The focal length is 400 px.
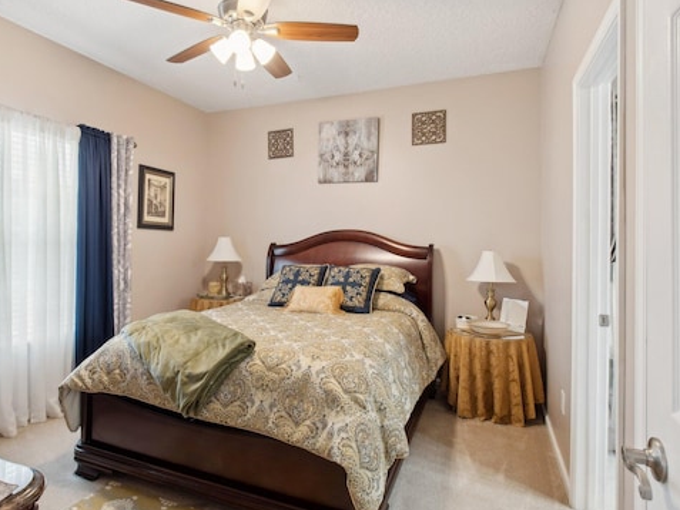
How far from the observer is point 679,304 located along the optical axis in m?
0.71

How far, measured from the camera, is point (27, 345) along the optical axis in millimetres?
2690

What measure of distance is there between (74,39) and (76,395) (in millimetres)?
2515

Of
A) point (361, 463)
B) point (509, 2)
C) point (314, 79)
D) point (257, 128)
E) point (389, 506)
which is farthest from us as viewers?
point (257, 128)

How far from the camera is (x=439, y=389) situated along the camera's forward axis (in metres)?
3.56

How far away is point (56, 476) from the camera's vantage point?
2.07 meters

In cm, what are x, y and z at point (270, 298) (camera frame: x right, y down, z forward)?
(-62, 38, 349)

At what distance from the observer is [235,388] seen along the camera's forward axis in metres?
1.80

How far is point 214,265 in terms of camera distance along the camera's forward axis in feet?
14.9

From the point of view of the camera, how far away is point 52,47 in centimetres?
282

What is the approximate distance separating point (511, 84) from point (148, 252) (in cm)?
358

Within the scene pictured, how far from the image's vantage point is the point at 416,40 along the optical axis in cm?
298

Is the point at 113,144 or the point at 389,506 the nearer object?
the point at 389,506

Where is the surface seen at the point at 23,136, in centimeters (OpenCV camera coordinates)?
(-219, -82, 262)

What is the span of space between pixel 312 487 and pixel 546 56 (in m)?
3.31

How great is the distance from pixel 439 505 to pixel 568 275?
1.35 metres

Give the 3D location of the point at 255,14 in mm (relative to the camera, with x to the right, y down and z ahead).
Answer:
(-473, -1334, 2200)

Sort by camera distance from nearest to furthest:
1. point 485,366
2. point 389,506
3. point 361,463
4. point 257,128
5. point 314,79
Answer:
point 361,463, point 389,506, point 485,366, point 314,79, point 257,128

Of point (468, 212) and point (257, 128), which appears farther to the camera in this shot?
point (257, 128)

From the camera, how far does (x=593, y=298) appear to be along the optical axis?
1987 millimetres

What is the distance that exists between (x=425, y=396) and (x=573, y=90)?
7.72 feet

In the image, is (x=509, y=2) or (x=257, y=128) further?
(x=257, y=128)

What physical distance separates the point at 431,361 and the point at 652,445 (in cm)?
232
